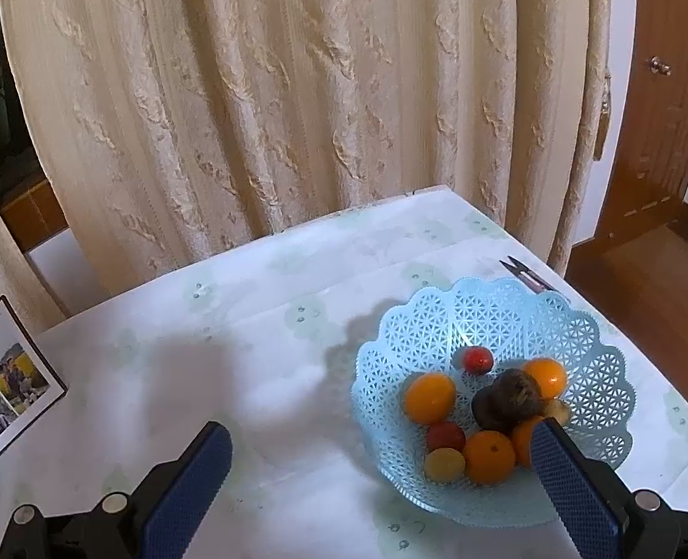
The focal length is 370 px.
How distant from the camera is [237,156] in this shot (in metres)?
0.635

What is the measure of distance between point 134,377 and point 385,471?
0.987ft

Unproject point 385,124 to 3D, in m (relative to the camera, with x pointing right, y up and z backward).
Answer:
(0.081, 0.325, -0.734)

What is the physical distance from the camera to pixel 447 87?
635mm

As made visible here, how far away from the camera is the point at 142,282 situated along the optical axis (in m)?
0.696

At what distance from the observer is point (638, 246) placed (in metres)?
1.483

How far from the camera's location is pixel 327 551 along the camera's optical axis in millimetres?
211

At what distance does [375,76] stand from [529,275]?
0.502m

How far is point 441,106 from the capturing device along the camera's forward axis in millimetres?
664

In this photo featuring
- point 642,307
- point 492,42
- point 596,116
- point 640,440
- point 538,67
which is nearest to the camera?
point 640,440

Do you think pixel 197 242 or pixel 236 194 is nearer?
pixel 197 242

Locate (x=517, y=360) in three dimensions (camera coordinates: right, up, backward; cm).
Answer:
(15.4, -7.0, -30.1)

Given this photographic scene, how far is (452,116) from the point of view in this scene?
67.8 cm

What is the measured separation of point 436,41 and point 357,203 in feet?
1.156

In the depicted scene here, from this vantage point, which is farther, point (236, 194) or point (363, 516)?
point (236, 194)

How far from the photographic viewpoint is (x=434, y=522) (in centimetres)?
21.7

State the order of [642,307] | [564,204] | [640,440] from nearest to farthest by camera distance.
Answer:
1. [640,440]
2. [564,204]
3. [642,307]

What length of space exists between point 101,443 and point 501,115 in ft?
2.856

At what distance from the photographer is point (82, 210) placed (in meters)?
0.510

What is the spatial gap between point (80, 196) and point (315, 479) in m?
0.571

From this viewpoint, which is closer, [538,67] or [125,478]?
[125,478]

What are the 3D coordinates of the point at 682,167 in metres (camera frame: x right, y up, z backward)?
(1.784, 0.680, -1.327)

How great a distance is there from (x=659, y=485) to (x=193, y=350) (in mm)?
464
